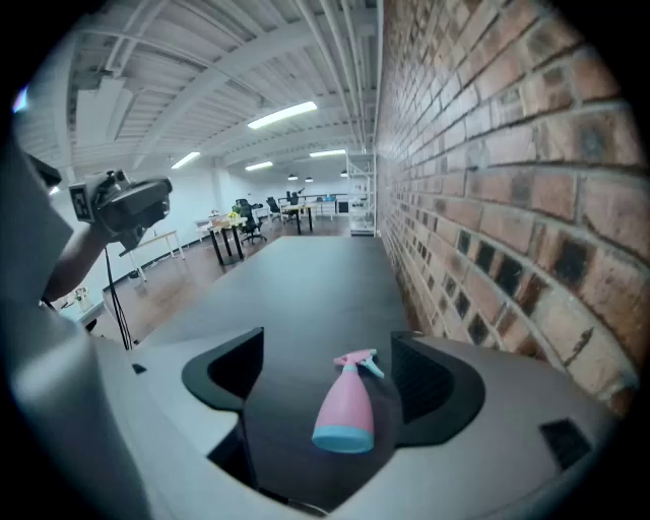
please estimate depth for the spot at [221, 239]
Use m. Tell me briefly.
I'd say 4.34 metres.

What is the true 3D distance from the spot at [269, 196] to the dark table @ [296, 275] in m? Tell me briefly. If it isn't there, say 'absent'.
Roughly 6.18 metres in a straight line.

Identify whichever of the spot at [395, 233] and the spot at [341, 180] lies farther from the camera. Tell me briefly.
The spot at [341, 180] lies farther out.

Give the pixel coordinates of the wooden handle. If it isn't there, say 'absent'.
absent

